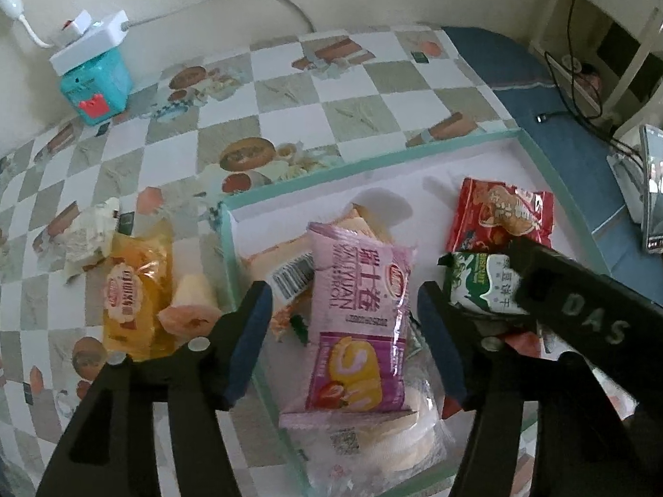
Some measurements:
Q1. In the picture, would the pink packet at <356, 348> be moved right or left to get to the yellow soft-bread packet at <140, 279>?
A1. left

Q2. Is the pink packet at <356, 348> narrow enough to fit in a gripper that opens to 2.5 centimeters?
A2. No

